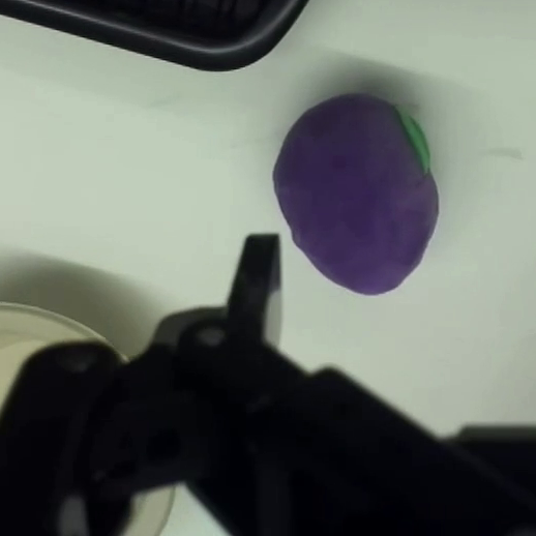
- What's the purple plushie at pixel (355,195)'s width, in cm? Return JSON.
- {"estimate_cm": 6.5}
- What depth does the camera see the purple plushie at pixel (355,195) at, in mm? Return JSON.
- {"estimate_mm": 299}
